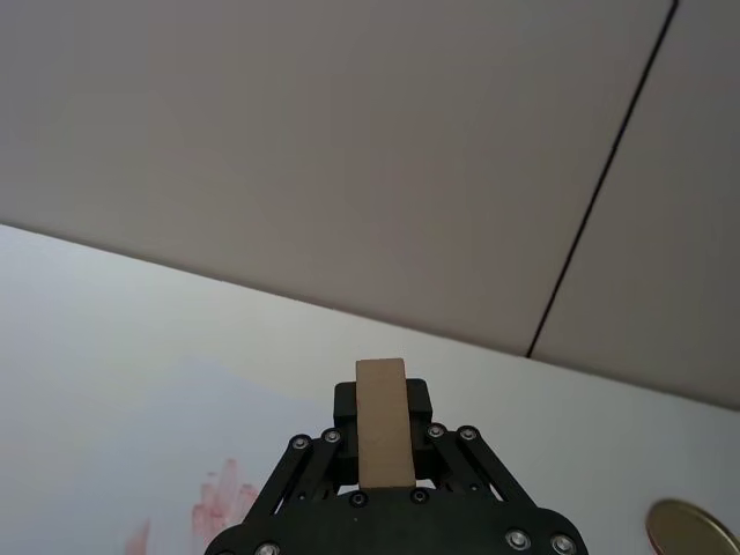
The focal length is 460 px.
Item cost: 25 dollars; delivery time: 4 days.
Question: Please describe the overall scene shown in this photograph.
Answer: A black robotic gripper with a tan, block-like piece between its jaws extends over a smooth white surface. Faint reddish smudges mark the surface at the lower left, and a round gold object lies at the lower right. Behind the surface are plain greyish-beige panels divided by a thin dark line.

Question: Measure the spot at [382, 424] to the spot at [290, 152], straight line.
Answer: 30.8 centimetres

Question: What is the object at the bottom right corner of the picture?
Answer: A round, gold-coloured lid

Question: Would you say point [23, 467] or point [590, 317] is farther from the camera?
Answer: point [590, 317]

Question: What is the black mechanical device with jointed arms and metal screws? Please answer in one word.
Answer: Gripper

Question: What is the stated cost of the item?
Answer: 25 dollars

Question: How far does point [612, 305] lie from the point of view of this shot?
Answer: 39.7 centimetres

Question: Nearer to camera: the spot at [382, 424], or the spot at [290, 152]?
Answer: the spot at [382, 424]

